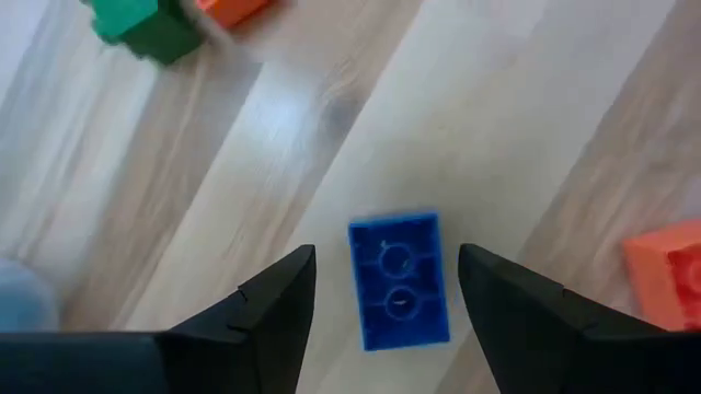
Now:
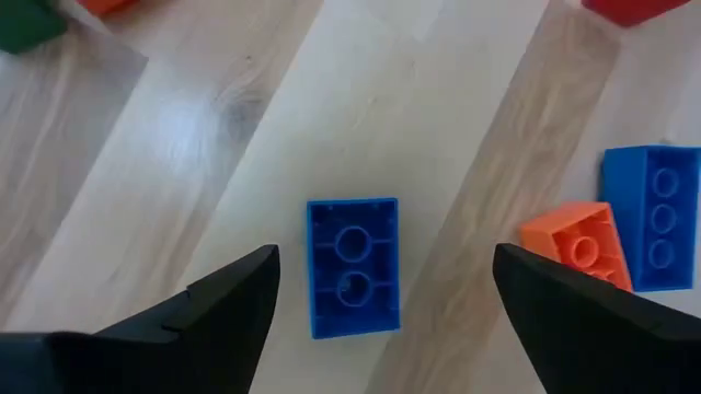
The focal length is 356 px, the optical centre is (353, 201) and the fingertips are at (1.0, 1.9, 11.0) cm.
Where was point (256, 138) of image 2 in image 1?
[350, 139]
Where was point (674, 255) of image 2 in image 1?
out of view
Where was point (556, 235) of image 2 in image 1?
[672, 254]
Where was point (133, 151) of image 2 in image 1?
[246, 147]
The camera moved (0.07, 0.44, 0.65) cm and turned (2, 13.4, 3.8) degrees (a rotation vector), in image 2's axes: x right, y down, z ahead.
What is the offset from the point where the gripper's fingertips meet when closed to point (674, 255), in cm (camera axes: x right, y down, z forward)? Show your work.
In image 1: out of view, so can't triangulate
Depth ≈ 15.6 cm
Right of the camera = (x - centre x) × depth / focal length = (674 - 353) × 15.6 / 356 = 14.1 cm
Down from the camera = (y - centre y) × depth / focal length = (255 - 201) × 15.6 / 356 = 2.4 cm
From the fingertips = (right, down, depth) - fingertips = (14.1, 2.4, 15.6) - (1.0, 1.9, 11.0) = (13.1, 0.5, 4.6) cm
Would closing now pinch that exact spot? no
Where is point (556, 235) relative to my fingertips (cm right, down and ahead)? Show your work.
In image 1: (672, 254)
Lens distortion: small
Corrected for the turn = (672, 254) rotated by (-2, -13.4, -3.8) degrees = (550, 242)
Shift in y = 242 - 235 = 7 px, too small to triangulate
Depth ≈ 15.5 cm
Right of the camera = (x - centre x) × depth / focal length = (556 - 353) × 15.5 / 356 = 8.8 cm
Down from the camera = (y - centre y) × depth / focal length = (235 - 201) × 15.5 / 356 = 1.5 cm
From the fingertips = (right, down, depth) - fingertips = (8.8, 1.5, 15.5) - (1.0, 1.9, 11.0) = (7.8, -0.4, 4.5) cm
Would closing now pinch that exact spot? no
